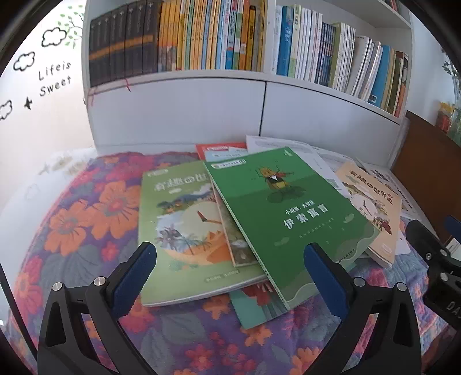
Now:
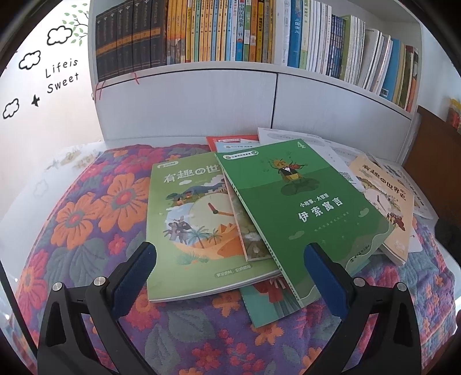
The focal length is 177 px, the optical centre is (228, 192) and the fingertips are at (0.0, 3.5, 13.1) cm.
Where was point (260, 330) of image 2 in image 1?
[250, 332]
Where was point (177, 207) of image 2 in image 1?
[167, 215]
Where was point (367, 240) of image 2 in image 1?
[352, 245]
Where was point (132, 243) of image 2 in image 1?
[125, 249]
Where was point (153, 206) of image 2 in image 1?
[144, 214]
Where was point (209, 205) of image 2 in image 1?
[198, 213]
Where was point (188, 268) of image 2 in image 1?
[179, 274]
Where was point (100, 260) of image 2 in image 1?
[94, 267]
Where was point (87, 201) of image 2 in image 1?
[80, 208]
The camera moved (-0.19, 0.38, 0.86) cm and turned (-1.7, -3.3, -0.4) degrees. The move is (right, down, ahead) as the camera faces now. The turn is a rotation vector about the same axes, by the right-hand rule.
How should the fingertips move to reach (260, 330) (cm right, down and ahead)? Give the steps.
Match in image 1: (250, 332)
Lens distortion: too large to triangulate
Depth ≈ 11.9 cm
Right of the camera ≈ 2.8 cm
Down from the camera ≈ 12.1 cm
From the fingertips = (right, down, depth) − fingertips = (2.8, 12.1, 11.9) − (0.0, 3.5, 13.1) = (2.8, 8.6, -1.2) cm
Between the fingers? no
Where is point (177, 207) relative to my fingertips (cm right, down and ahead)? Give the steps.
Match in image 1: (167, 215)
Lens distortion: small
Corrected for the turn = (167, 215) rotated by (1.7, 3.3, 0.4) degrees = (178, 209)
Disparity in y = 209 − 207 = 2 px, too small to triangulate
Depth ≈ 21.2 cm
Right of the camera ≈ -6.4 cm
Down from the camera ≈ 1.8 cm
From the fingertips = (right, down, depth) − fingertips = (-6.4, 1.8, 21.2) − (0.0, 3.5, 13.1) = (-6.4, -1.7, 8.1) cm
Between the fingers? no
